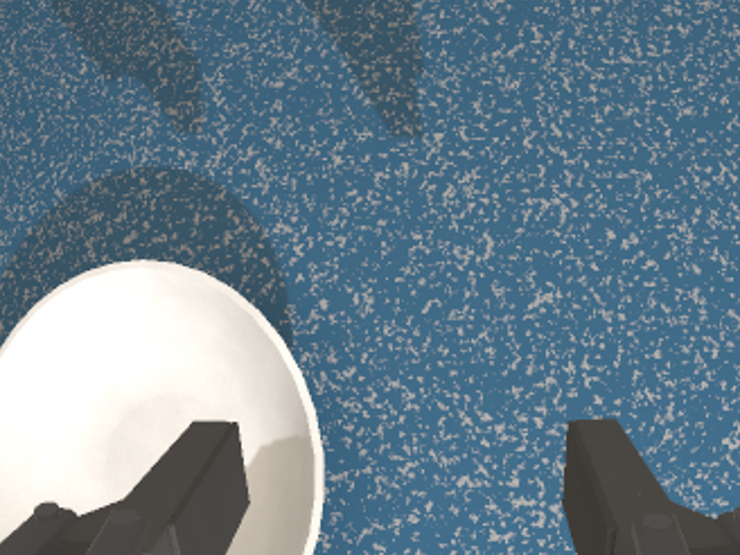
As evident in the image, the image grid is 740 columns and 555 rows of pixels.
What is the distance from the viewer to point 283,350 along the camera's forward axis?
0.222m

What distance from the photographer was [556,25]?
284mm

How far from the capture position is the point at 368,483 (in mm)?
246

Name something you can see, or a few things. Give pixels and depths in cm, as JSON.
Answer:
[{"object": "bowl", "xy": [127, 402], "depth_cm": 27.2}]

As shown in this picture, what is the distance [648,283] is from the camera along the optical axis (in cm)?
24.4

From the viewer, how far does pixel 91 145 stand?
0.319 m

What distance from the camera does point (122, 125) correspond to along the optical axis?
31.8 cm

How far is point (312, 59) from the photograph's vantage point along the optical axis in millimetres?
304
